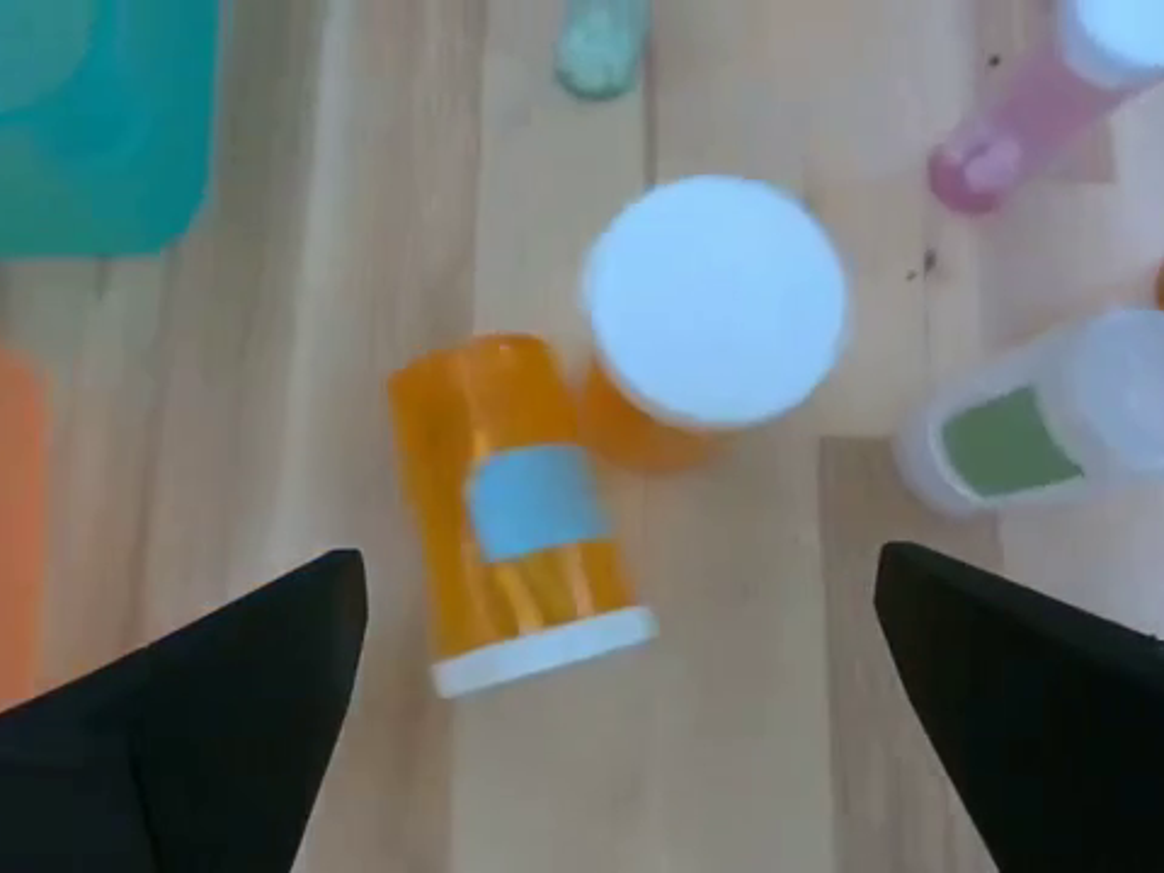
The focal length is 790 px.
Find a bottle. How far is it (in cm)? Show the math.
Position in the image: (1097, 413)
Edge pixels: (1044, 339), (1081, 497)
Apparent size = sqrt((1081 - 1044)^2 + (497 - 339)^2) = 162 px
Physical size ≈ 3.1 cm
Depth = focal length * physical size / apparent size = 790 * 3.1 / 162 = 15.1 cm
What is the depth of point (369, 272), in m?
0.202
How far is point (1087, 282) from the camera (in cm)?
21.2
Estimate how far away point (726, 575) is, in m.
0.192
